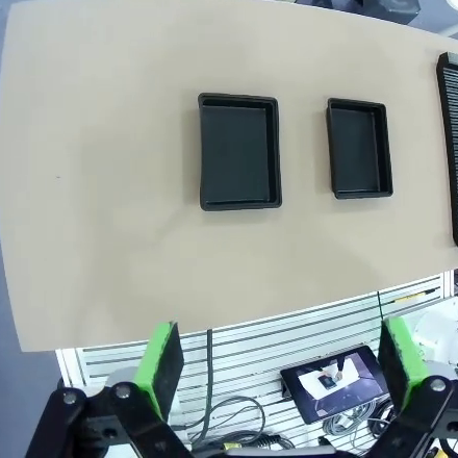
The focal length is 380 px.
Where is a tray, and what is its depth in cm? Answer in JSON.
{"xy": [239, 124], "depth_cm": 63.0}
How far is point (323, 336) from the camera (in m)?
0.857
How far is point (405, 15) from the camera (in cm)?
141.6
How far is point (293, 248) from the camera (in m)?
0.675
